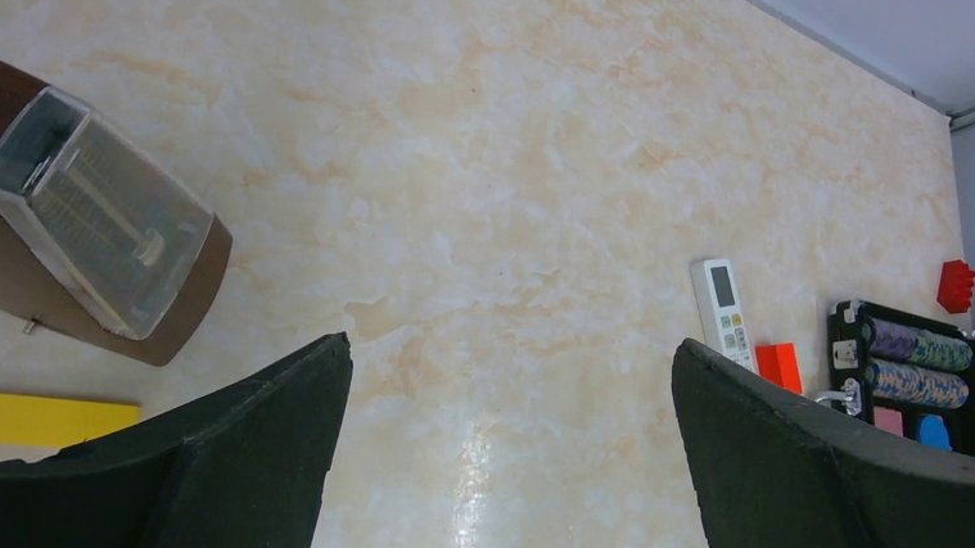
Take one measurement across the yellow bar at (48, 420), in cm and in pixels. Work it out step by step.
Actual span ≈ 2.7 cm
Endpoints: (47, 446), (51, 394)
Span in pixels = √((51 − 47)² + (446 − 394)²) = 52 px
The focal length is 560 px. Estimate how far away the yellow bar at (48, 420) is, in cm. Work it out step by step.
Distance from the camera = focal length × actual span ÷ span in pixels = 560 × 2.7 ÷ 52 = 29.1 cm
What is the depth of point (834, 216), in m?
0.646
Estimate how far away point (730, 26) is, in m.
0.632
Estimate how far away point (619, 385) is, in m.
0.469
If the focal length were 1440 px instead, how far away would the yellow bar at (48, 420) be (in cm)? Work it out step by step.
Distance from the camera = focal length × actual span ÷ span in pixels = 1440 × 2.7 ÷ 52 = 74.8 cm
